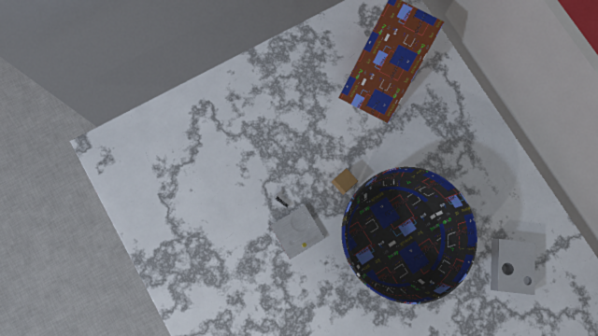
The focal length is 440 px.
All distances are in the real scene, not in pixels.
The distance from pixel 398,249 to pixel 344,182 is 16 cm.
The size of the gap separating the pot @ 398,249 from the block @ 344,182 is 2 cm.
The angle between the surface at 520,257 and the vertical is 90 degrees.
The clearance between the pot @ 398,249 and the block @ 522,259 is 8 cm.
